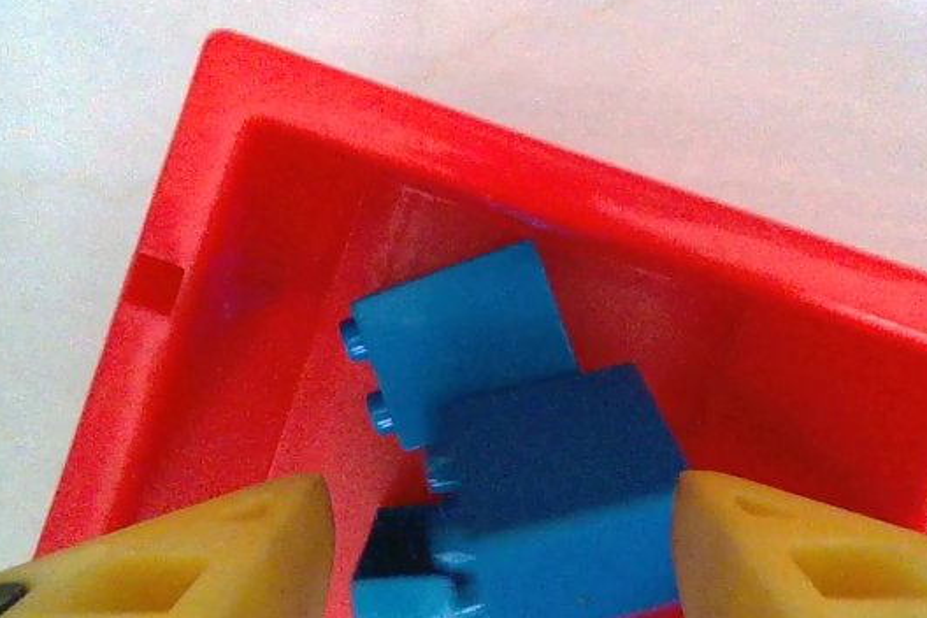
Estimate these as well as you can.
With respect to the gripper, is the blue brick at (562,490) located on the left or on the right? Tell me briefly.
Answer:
Horizontally, the blue brick at (562,490) is offset from the gripper to the right.
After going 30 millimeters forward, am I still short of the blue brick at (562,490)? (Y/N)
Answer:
N
